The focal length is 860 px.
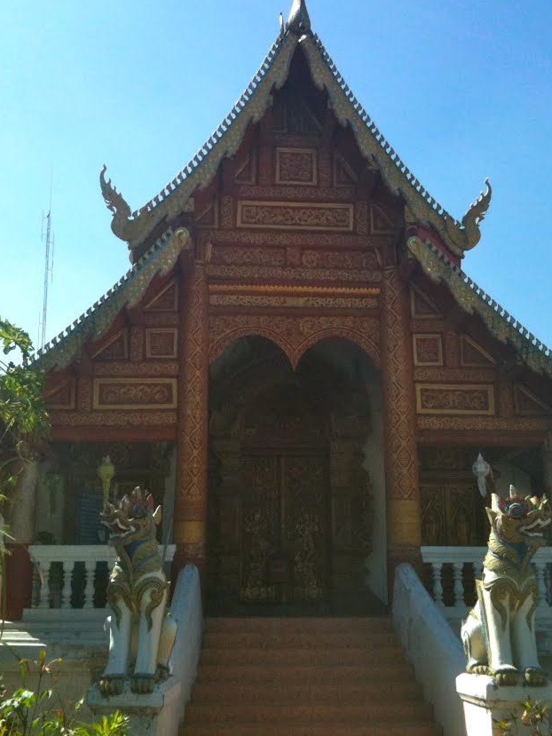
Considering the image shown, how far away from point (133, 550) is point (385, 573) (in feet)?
14.8

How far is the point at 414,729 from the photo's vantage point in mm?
6509

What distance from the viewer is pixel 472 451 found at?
10137mm

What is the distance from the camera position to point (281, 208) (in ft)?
30.3

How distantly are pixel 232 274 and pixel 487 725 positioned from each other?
16.6 ft

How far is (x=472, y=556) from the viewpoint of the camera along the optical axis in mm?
8308

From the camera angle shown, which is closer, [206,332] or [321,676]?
[321,676]

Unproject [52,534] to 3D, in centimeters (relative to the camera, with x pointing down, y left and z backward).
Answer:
(185, 247, -959)

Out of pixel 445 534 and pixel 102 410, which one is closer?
pixel 102 410

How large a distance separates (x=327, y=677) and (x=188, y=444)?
251cm

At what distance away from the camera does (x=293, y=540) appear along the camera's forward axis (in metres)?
10.2

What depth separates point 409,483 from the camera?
27.6 feet

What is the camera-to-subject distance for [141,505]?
19.6ft

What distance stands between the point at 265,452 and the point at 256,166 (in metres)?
3.39

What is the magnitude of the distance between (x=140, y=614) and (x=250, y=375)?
16.2 ft

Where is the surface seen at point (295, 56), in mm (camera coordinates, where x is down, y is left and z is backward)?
(-3433, -210, -9453)

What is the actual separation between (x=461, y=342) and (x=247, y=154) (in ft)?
10.0

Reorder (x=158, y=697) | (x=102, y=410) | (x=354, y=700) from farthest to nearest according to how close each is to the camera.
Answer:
(x=102, y=410) > (x=354, y=700) > (x=158, y=697)

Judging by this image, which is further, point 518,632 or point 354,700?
point 354,700

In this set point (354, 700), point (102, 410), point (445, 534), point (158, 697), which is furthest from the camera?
point (445, 534)

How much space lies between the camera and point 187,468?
8.26 meters

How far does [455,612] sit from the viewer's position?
26.3 feet

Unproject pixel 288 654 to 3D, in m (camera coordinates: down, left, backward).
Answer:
(2.48, -0.11, -7.48)
